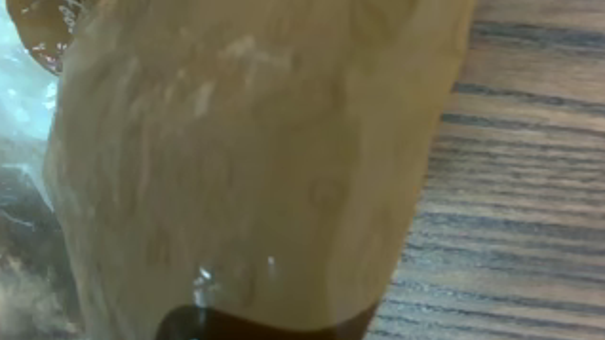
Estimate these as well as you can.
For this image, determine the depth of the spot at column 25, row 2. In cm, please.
9.4 cm
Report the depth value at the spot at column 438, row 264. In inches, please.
4.7 in
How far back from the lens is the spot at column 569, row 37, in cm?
10.1 cm
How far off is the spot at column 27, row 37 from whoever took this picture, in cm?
9.5 cm
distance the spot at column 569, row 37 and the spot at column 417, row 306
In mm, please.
56 mm
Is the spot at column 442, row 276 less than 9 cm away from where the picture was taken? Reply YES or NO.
NO
